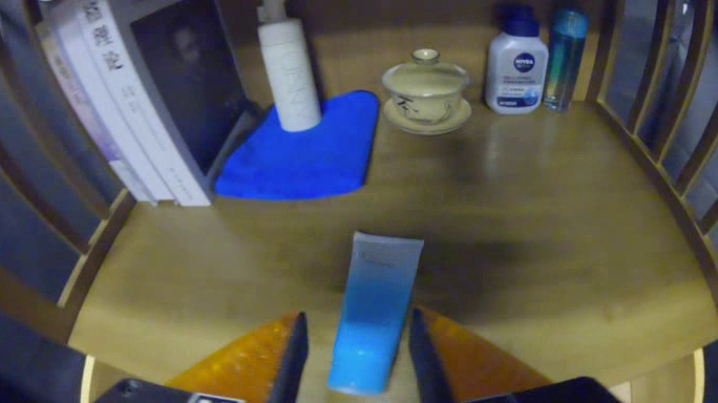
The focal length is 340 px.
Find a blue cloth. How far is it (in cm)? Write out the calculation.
Pixel: (289, 164)
Edge pixels: (225, 163), (372, 138)
Apparent size = √((372 - 225)² + (163 - 138)²) = 149 px
Actual size ≈ 13.8 cm
Distance from the camera = focal length · actual size / apparent size = 340 · 13.8 / 149 = 31.5 cm
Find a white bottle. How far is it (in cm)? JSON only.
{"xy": [518, 51], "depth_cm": 28.2}
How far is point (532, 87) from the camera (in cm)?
31.3
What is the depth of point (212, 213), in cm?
27.8
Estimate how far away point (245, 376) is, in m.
0.08
